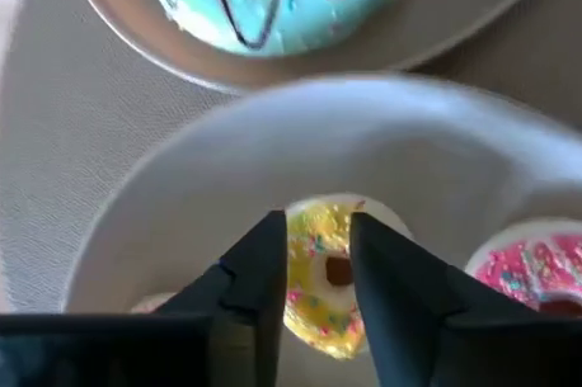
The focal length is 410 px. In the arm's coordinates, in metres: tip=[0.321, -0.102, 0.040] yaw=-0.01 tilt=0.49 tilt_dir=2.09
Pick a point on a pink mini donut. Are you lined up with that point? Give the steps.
Pink mini donut: at (558, 275)
Going straight down, the gripper lands at: (331, 230)
Error right in the picture ≈ 0.058 m
Error up in the picture ≈ -0.010 m
Picture right, in the arm's axes = (cos(yaw), sin(yaw)) = (cos(-0.01), sin(-0.01)) = (1.000, -0.010)
Picture up, in the arm's axes = (-sin(yaw), cos(yaw)) = (0.010, 1.000)
Move = error right * picture right + error up * picture up = 0.058 * (1.000, -0.010) + (-0.010) * (0.010, 1.000) = (0.058, -0.011) m
Target = tip + move = (0.321, -0.102) + (0.058, -0.011) = (0.379, -0.113) m
Length of the move = sqrt(0.058^2 + (-0.011)^2) = 0.059 m
Lined up (within 0.02 m)? 0.059 >= 0.02, so no
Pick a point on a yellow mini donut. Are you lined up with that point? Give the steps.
Yellow mini donut: at (319, 286)
Going straight down, the gripper lands at: (331, 230)
Error right in the picture ≈ -0.004 m
Error up in the picture ≈ -0.016 m
Picture right, in the arm's axes = (cos(yaw), sin(yaw)) = (cos(-0.01), sin(-0.01)) = (1.000, -0.010)
Picture up, in the arm's axes = (-sin(yaw), cos(yaw)) = (0.010, 1.000)
Move = error right * picture right + error up * picture up = -0.004 * (1.000, -0.010) + (-0.016) * (0.010, 1.000) = (-0.004, -0.016) m
Target = tip + move = (0.321, -0.102) + (-0.004, -0.016) = (0.317, -0.118) m
Length of the move = sqrt((-0.004)^2 + (-0.016)^2) = 0.016 m
Lined up (within 0.02 m)? 0.016 < 0.02, so yes
